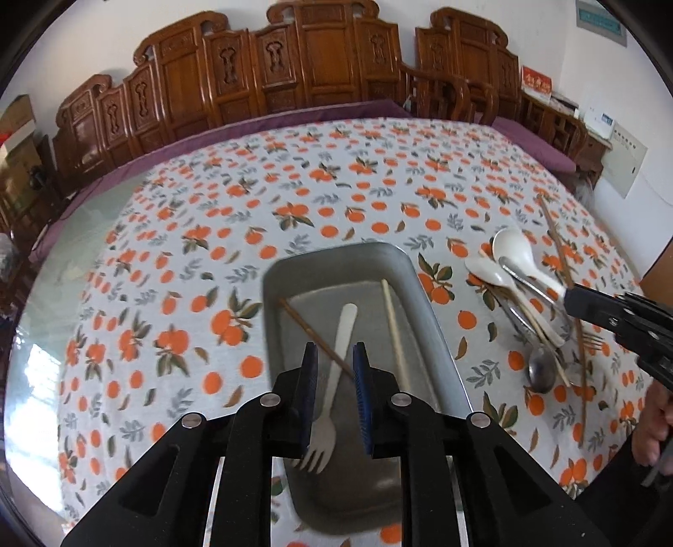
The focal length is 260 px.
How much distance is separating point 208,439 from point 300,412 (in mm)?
32

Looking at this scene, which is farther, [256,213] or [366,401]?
[256,213]

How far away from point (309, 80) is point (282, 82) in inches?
5.02

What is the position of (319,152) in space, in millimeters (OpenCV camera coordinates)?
(-31, -253, 445)

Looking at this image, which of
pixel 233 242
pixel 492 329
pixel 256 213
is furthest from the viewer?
pixel 256 213

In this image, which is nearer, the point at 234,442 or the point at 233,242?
the point at 234,442

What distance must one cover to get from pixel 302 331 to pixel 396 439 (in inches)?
6.76

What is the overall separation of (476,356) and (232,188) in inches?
16.68

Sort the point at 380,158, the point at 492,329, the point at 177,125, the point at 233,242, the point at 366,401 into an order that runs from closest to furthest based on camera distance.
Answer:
1. the point at 366,401
2. the point at 492,329
3. the point at 233,242
4. the point at 380,158
5. the point at 177,125

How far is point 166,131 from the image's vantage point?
0.924 meters

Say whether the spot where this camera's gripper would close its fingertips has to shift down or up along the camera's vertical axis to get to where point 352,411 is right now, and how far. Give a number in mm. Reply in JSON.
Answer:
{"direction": "down", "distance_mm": 64}

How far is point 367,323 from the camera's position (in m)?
0.233

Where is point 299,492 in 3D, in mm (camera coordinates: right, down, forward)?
(-24, 131, 125)

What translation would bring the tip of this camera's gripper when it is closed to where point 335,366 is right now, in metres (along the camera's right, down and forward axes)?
(0.000, 0.032, 0.079)

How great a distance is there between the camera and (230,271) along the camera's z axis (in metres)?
0.282

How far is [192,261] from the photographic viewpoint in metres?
0.296

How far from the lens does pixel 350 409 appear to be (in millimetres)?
189

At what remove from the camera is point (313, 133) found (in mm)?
515

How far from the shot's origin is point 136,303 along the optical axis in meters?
0.261

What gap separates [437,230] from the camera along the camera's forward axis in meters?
0.307

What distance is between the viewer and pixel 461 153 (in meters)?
0.450

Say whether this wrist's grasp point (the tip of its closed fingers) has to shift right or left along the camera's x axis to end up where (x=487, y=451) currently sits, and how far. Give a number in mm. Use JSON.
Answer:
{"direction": "right", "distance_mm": 41}

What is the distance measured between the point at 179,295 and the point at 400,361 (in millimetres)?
251

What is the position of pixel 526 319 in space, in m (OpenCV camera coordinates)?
(0.207, 0.037, 0.225)

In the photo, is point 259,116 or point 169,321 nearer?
point 169,321

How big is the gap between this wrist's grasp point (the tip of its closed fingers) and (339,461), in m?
0.105

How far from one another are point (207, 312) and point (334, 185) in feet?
0.838
